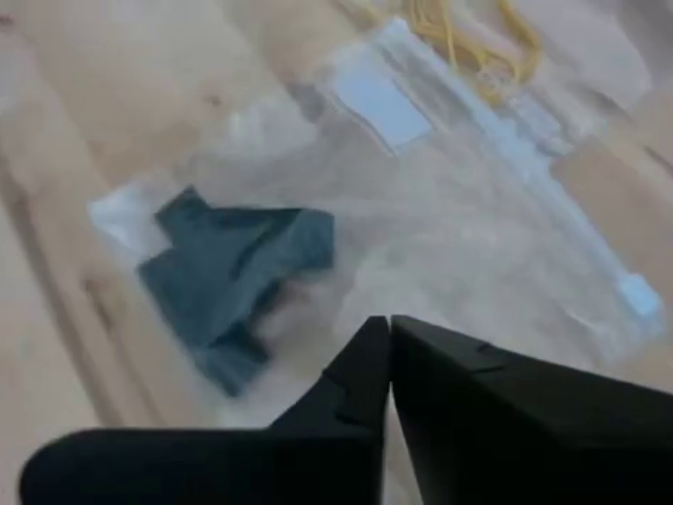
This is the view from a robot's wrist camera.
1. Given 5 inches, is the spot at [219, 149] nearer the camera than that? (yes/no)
no
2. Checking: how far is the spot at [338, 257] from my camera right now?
17.4 centimetres
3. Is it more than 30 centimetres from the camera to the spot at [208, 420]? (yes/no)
no
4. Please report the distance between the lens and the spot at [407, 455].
7.9 centimetres
